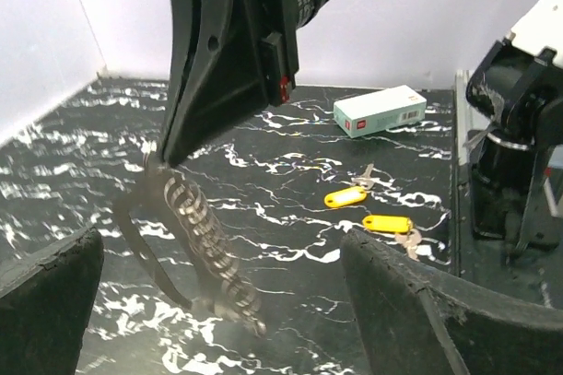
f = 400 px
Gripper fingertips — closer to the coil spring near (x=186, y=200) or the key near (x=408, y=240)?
The coil spring

